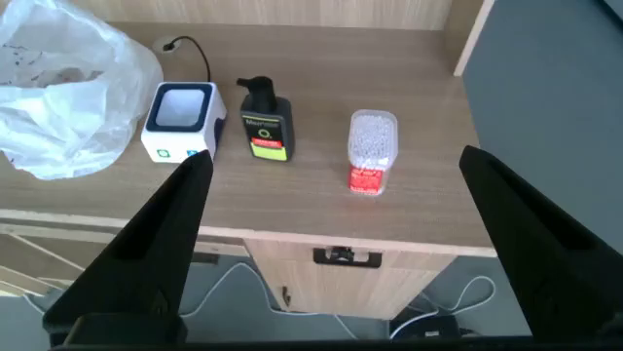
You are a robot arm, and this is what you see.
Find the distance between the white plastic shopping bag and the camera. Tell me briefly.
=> 0.375 metres.
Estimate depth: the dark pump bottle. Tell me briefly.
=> Roughly 0.419 metres from the viewpoint.
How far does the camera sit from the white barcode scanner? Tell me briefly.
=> It's about 0.453 metres away.
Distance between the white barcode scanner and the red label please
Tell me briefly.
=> Approximately 0.272 metres.
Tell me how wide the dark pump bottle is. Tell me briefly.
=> I'd estimate 0.064 metres.
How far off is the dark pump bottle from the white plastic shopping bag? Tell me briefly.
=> Looks like 0.237 metres.
